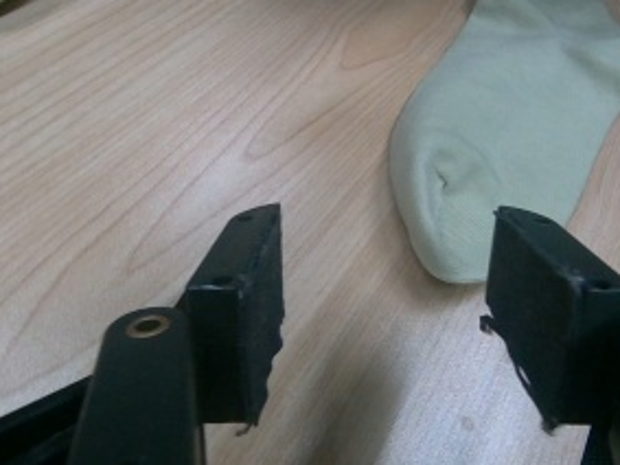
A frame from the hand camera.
how far pixel (594,73) from pixel (419,42)
(Unit: centimeters)
Answer:
7.6 cm.
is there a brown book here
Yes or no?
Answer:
No.
How far is pixel (364,55) from pixel (307,106)? (Unit: centimeters)
Answer:
3.9 cm.
How far from the camera would you say the pale green sock @ (524,106) is? (Unit: centimeters)
Answer:
18.1 cm.
